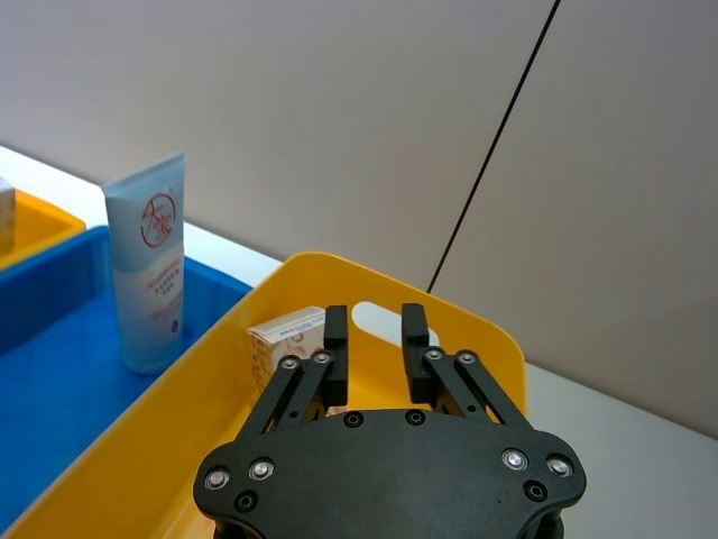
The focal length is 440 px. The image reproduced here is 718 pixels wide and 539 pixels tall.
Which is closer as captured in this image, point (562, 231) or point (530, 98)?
point (530, 98)

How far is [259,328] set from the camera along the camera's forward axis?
30.2cm

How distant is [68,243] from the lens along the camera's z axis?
1.163 ft

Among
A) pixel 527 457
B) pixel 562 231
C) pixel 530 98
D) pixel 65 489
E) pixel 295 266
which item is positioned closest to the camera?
pixel 527 457

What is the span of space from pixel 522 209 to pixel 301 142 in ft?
0.771

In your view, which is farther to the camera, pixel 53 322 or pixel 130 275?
pixel 53 322

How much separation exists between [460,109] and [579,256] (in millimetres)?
187

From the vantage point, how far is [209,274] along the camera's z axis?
0.363 metres

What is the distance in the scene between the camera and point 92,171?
22.30 inches

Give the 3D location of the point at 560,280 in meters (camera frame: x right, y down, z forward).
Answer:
(0.206, 0.013, 0.455)

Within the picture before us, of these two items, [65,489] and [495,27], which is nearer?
[65,489]

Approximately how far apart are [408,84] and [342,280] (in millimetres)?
196

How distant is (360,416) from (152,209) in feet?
0.683

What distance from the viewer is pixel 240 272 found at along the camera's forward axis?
0.521 metres

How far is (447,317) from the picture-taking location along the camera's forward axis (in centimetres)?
33.1

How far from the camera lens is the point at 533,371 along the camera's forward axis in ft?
1.594

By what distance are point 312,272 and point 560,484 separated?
26.9 centimetres

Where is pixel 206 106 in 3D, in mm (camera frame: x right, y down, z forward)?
(-167, -174, 474)

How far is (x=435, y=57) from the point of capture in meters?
0.387

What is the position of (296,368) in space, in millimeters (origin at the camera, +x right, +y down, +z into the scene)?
(-22, 34, 150)

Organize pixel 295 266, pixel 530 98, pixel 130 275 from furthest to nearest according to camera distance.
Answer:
pixel 530 98 → pixel 295 266 → pixel 130 275

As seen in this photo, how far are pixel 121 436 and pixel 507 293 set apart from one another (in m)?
0.395

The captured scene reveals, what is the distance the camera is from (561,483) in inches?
3.84
